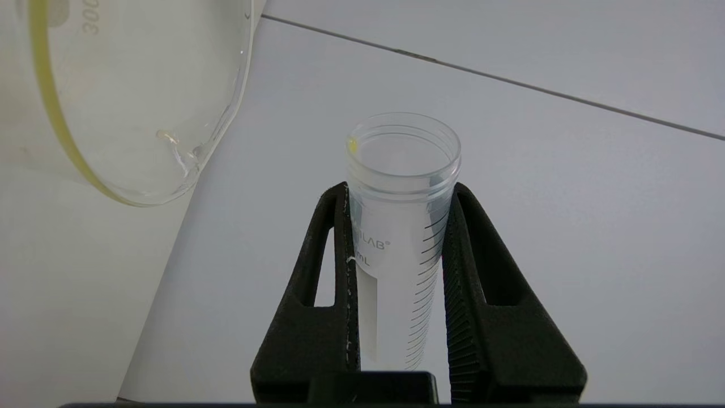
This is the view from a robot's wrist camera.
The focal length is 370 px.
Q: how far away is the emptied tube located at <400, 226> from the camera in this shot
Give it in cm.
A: About 14.9 centimeters
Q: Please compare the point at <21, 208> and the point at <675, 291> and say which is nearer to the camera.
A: The point at <21, 208>
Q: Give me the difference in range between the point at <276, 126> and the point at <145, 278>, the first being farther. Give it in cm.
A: About 7.9 centimeters
